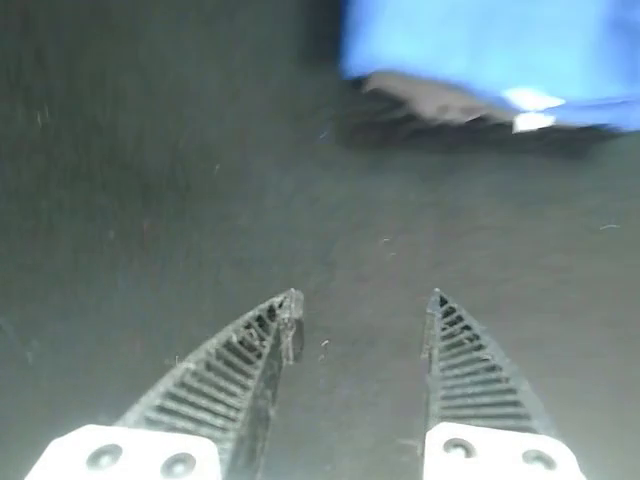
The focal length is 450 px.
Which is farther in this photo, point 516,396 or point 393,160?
point 393,160

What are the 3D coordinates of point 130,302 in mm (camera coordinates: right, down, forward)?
(-109, 33, 243)

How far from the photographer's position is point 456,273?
0.847 feet

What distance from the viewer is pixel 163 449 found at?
0.075 m

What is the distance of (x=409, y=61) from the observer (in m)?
0.237

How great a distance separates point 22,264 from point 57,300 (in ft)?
0.089

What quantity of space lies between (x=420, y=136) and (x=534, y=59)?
0.234 ft

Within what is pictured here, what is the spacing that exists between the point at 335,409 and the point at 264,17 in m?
0.227

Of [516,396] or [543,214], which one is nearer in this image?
[516,396]

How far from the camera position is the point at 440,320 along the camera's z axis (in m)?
0.117

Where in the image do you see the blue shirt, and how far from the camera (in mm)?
(480,51), 241 mm

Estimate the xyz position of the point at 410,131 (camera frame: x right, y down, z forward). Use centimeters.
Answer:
(4.5, -6.4, 26.5)

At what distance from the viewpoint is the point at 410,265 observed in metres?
0.257

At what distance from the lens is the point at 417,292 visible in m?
0.256

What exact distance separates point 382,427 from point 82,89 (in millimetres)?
250

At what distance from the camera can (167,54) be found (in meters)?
0.258

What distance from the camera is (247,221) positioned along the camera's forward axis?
0.829ft
